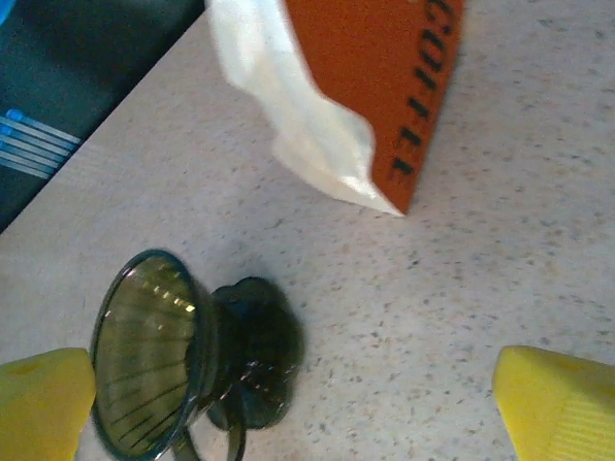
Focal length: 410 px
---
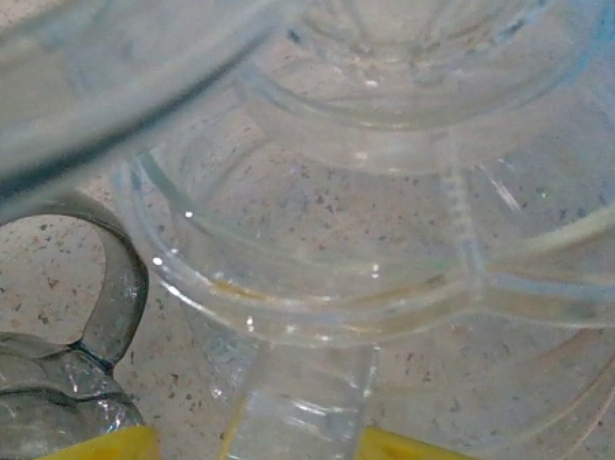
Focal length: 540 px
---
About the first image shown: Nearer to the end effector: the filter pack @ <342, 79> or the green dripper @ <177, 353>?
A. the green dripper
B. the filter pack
B.
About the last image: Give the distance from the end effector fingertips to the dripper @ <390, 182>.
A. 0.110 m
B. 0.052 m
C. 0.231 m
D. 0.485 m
A.
